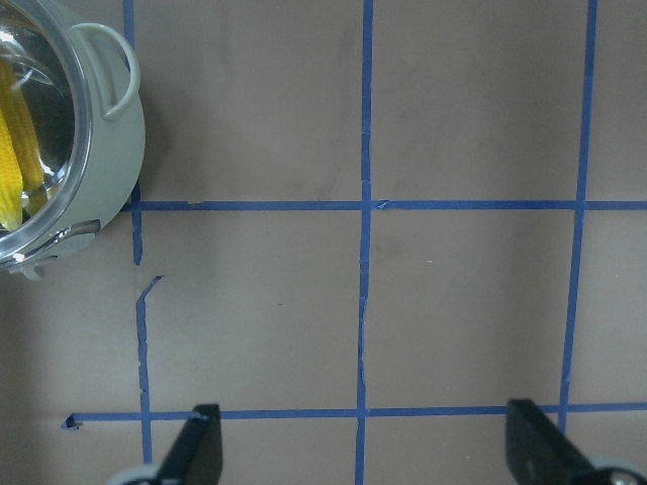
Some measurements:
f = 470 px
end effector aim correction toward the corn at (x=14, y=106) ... Left 29.7 cm, then up 15.4 cm.
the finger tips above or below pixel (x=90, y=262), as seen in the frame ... Below.
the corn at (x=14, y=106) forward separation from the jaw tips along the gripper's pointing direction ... 27.8 cm.
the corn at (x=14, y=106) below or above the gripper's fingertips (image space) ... Above.
